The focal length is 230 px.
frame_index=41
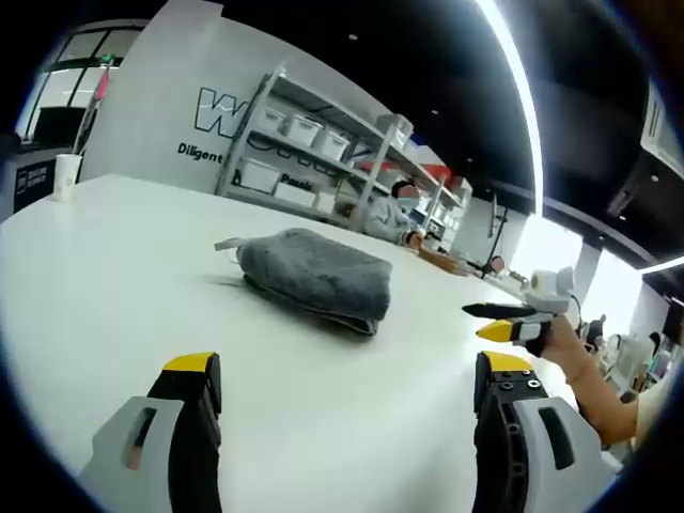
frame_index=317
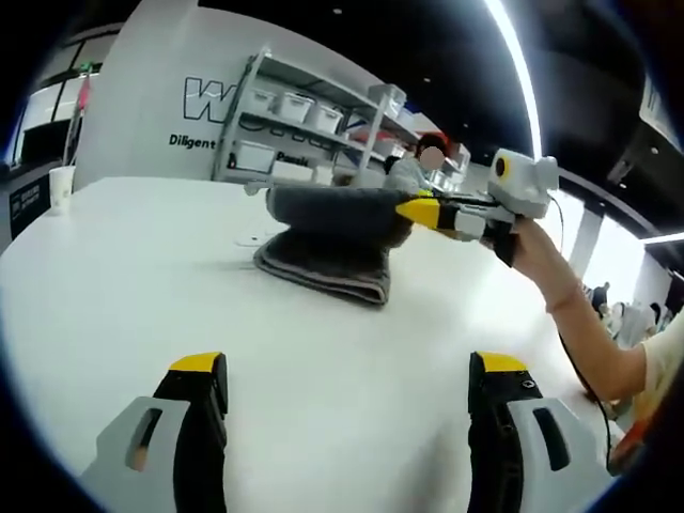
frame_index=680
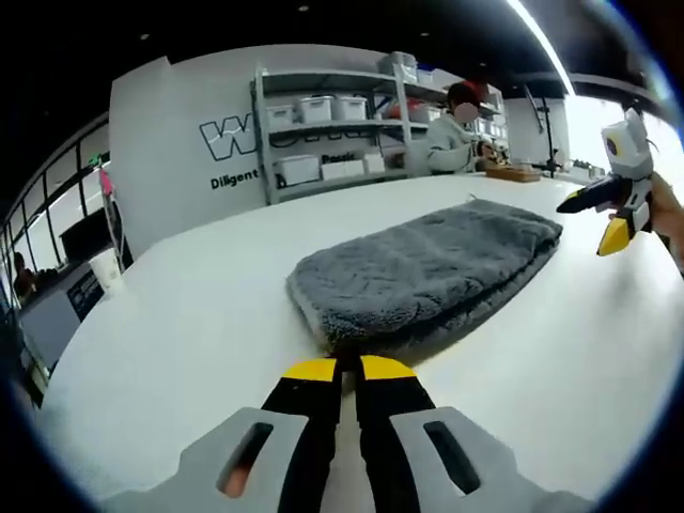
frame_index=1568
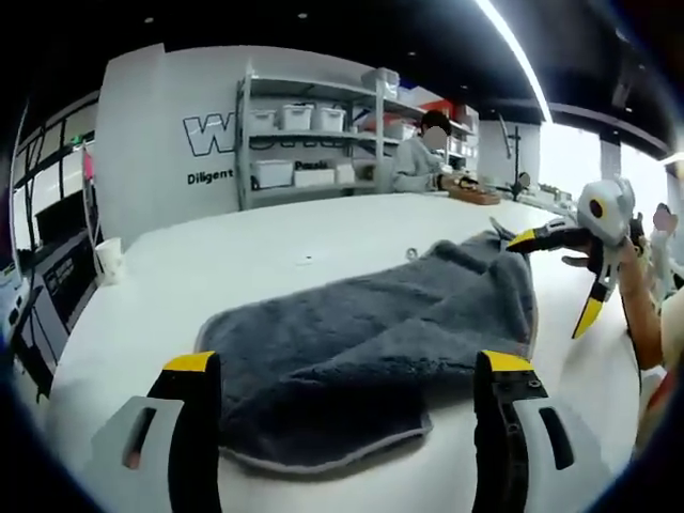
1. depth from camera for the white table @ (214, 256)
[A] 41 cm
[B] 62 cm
[A]
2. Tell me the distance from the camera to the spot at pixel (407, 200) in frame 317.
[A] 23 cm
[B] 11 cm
[A]
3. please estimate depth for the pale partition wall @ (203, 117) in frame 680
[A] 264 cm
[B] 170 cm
[B]
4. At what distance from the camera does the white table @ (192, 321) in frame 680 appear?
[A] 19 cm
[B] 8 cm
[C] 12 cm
[A]
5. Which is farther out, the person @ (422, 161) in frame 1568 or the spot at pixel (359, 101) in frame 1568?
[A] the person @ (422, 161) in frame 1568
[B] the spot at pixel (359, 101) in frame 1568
[B]
